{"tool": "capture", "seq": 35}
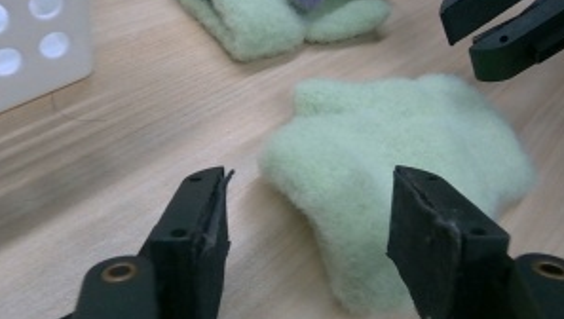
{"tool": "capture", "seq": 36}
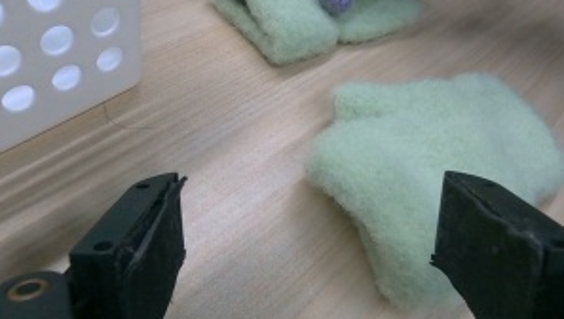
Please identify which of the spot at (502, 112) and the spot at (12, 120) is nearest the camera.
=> spot at (12, 120)
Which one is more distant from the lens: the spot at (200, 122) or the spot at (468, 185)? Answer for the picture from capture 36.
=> spot at (200, 122)
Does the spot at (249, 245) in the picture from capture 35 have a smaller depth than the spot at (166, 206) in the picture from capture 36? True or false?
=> false
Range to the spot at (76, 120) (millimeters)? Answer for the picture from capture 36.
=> 145
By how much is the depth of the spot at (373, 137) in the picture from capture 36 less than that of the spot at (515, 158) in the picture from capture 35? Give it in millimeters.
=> 23
